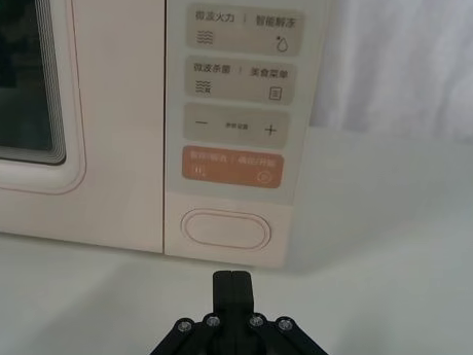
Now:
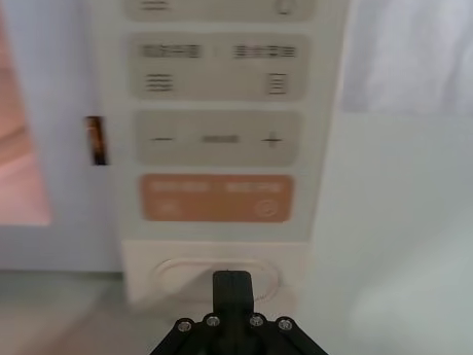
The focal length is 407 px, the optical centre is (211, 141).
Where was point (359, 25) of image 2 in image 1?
[363, 60]
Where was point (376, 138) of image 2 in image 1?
[369, 152]
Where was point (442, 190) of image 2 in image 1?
[416, 194]
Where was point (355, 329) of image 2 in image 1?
[332, 275]
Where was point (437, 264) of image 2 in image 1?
[401, 242]
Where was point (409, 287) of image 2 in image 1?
[377, 254]
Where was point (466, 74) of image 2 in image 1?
[453, 107]
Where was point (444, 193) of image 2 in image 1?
[417, 196]
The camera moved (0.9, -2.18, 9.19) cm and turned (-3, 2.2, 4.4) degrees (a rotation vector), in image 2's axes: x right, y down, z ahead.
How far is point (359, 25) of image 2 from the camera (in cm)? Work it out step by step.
In image 1: (363, 60)
Lens distortion: small
With the camera's turn undone = (363, 60) rotated by (3, -2.2, -4.4) degrees = (340, 28)
Parallax in x = 340 − 359 = -19 px
Pixels from centre = 340 − 211 = 129 px
Depth = (focal length × move right − pixels from centre × move ahead) / parallax = (407 × 0.9 − 129 × 9.19) / (-19) = (366.3 − 1185.51) / (-19) = -819.21 / (-19) = 43.1 cm
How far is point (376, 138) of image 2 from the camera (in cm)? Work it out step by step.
In image 1: (369, 152)
Lens distortion: small
With the camera's turn undone = (369, 152) rotated by (3, -2.2, -4.4) degrees = (351, 119)
Parallax in x = 351 − 376 = -25 px
Pixels from centre = 351 − 211 = 140 px
Depth = (focal length × move right − pixels from centre × move ahead) / parallax = (407 × 0.9 − 140 × 9.19) / (-25) = (366.3 − 1286.6) / (-25) = -920.3 / (-25) = 36.8 cm
